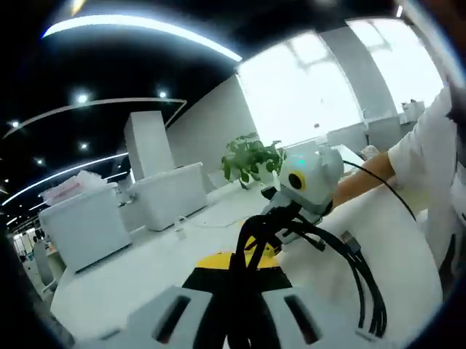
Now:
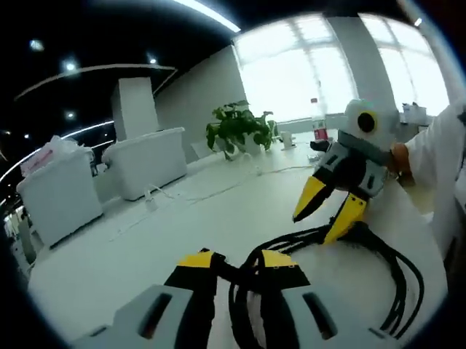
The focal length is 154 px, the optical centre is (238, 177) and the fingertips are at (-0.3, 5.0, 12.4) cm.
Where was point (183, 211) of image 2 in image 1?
[212, 236]
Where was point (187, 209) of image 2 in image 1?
[215, 235]
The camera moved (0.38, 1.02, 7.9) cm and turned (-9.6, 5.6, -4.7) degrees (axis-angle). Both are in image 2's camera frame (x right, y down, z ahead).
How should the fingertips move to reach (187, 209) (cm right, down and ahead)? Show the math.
In image 1: (215, 235)
Lens distortion: too large to triangulate
Depth by eye ≈ 35.2 cm
Right of the camera ≈ -12.3 cm
Down from the camera ≈ 7.9 cm
Offset = (right, down, depth) - fingertips = (-12.3, 7.9, 35.2) - (-0.3, 5.0, 12.4) = (-12.0, 2.9, 22.8) cm
Would closing now pinch that exact spot? no
